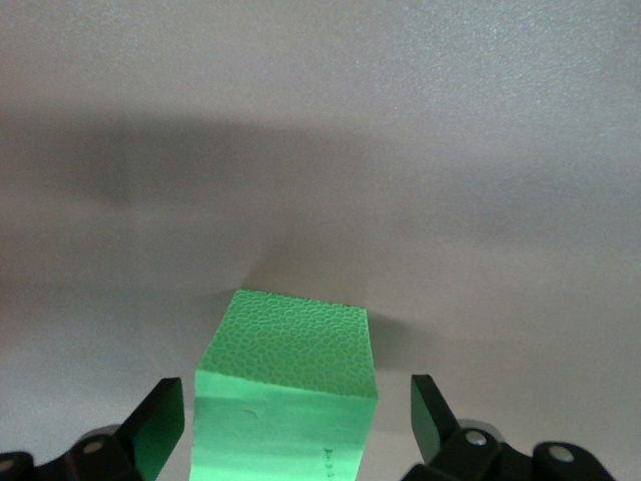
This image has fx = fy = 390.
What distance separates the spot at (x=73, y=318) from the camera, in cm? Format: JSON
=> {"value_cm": 18.6}
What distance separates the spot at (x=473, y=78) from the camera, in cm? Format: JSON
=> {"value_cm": 14.5}
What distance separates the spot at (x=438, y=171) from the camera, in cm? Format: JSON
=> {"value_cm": 15.7}
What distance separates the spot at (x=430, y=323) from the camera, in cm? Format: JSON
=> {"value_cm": 18.0}
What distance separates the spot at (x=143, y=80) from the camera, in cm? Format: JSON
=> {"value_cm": 14.9}
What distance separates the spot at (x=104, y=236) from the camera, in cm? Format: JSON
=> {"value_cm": 17.1}
